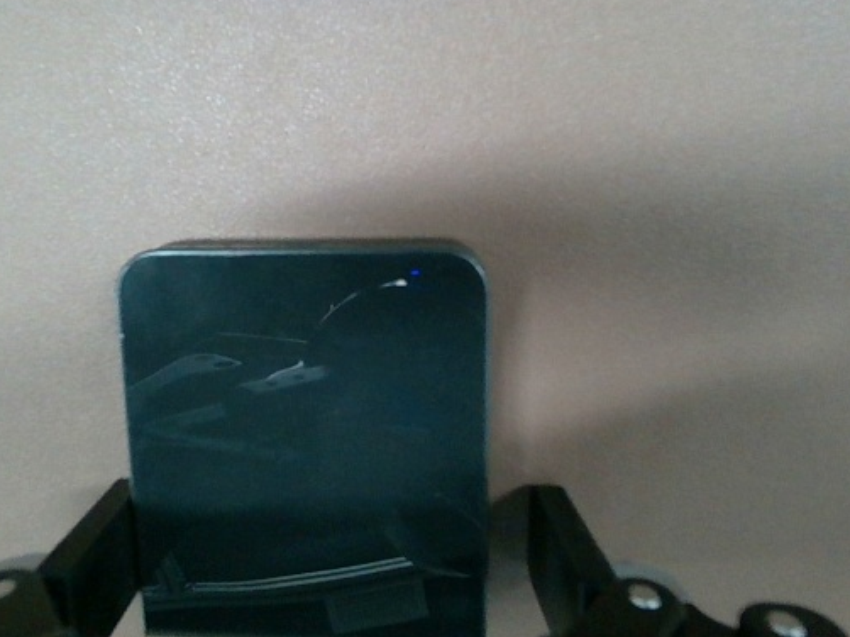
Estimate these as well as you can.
[request] How far the fingers are from the black phone at pixel (309, 429) (metres)? A rough figure will do.
[reply] 0.05
